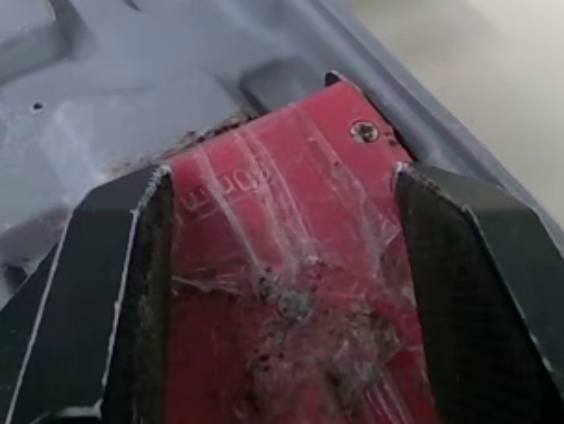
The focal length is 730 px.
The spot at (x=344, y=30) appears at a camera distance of 126 millimetres.
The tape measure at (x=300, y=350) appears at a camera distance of 96 millimetres.
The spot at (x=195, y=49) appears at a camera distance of 137 millimetres.
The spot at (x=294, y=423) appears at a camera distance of 92 millimetres.
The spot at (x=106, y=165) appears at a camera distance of 107 millimetres.
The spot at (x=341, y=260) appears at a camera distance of 102 millimetres.
